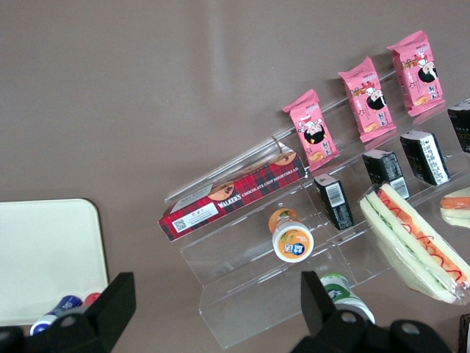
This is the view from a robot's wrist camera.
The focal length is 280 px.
Teleop check — nudging the hand 6 cm forward, would it still be short of the sandwich seen at <429, 266>? Answer: Yes.
Does aligning the hand with the sandwich seen at <429, 266> involve moving right? Answer: Yes.
